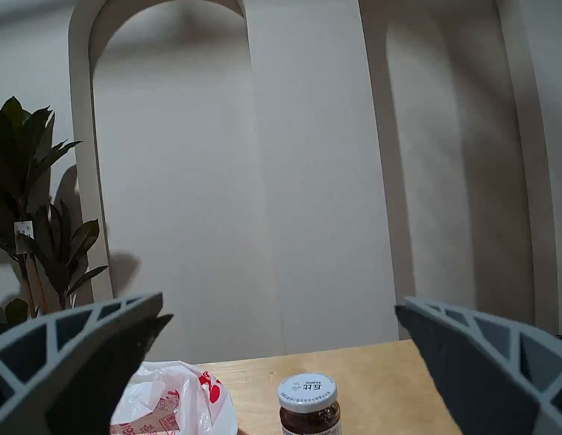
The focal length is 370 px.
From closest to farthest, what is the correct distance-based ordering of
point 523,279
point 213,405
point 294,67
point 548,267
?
1. point 213,405
2. point 294,67
3. point 548,267
4. point 523,279

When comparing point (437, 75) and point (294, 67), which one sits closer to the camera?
point (294, 67)

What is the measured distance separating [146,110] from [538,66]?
1853mm

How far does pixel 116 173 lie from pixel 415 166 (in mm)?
1430

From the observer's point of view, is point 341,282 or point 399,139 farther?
point 399,139

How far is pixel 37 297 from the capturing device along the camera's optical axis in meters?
1.446

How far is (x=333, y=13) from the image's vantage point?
1.479 meters

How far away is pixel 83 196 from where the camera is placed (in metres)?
1.530

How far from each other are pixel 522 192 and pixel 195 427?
191.2cm

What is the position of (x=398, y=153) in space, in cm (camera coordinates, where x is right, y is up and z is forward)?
(56.2, 30.1, 170.2)

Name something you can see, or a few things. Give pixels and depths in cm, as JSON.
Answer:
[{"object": "jar", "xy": [309, 432], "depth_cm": 31.9}]

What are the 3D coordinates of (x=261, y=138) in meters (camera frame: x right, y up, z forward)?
(-0.081, 0.325, 1.500)

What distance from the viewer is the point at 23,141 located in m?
1.260

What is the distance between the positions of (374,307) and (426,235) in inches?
17.94

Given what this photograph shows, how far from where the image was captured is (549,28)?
1489 millimetres

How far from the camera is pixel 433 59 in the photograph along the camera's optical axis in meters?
1.686

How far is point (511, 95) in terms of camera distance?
1.695 metres

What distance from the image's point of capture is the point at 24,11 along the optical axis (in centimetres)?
145.0
